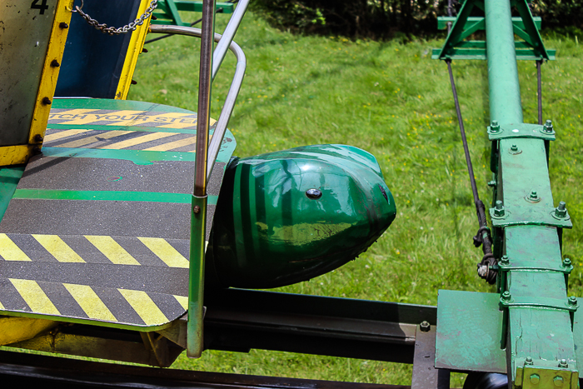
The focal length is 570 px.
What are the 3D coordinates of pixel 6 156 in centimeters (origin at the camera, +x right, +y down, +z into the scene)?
(-111, -15, 222)

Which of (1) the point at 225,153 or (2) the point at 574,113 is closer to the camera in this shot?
(1) the point at 225,153

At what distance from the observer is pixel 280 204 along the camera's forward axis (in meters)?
2.18

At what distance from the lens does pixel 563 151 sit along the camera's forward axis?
4992 mm

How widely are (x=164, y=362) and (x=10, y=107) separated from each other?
1176 mm

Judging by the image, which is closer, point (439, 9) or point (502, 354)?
point (502, 354)

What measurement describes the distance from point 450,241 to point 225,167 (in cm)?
244

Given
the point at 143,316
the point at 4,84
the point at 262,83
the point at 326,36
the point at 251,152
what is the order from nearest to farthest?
the point at 143,316 → the point at 4,84 → the point at 251,152 → the point at 262,83 → the point at 326,36

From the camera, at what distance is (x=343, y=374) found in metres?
3.30

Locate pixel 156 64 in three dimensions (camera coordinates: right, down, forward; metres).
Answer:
(-1.73, -1.66, 7.29)

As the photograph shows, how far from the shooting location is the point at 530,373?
1729 mm

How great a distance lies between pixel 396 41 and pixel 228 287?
18.6 feet

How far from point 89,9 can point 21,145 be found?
139 centimetres

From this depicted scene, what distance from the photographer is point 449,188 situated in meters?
4.69

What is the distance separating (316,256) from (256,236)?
0.25 m

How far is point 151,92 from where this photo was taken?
21.4ft

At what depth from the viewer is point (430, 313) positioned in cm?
271

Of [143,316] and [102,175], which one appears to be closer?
[143,316]

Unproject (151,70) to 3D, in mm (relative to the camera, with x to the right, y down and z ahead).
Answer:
(-1750, -1547, 7109)

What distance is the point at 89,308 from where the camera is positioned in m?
1.83

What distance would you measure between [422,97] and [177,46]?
357cm

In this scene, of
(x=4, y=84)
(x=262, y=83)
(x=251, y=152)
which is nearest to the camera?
(x=4, y=84)

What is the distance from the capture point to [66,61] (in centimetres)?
328
